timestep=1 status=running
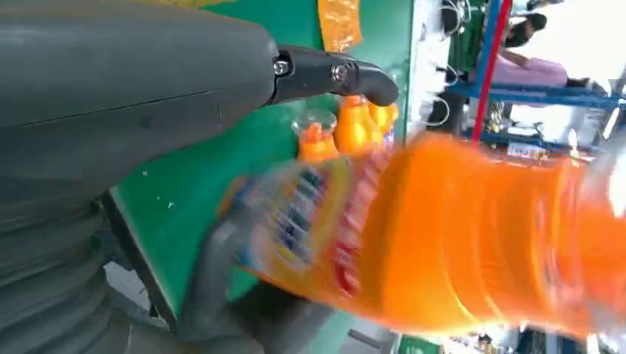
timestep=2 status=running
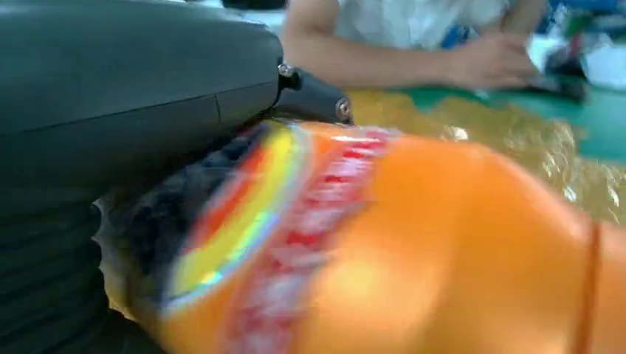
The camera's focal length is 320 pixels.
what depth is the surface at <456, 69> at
42.2 cm
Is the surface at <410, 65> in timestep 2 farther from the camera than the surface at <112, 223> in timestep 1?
yep
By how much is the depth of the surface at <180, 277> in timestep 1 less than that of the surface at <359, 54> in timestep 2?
11.0 cm
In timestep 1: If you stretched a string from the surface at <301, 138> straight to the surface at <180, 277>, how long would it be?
22.2 cm
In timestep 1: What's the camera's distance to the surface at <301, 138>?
42.6 cm
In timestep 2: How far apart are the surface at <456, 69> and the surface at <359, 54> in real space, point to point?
13.2 cm
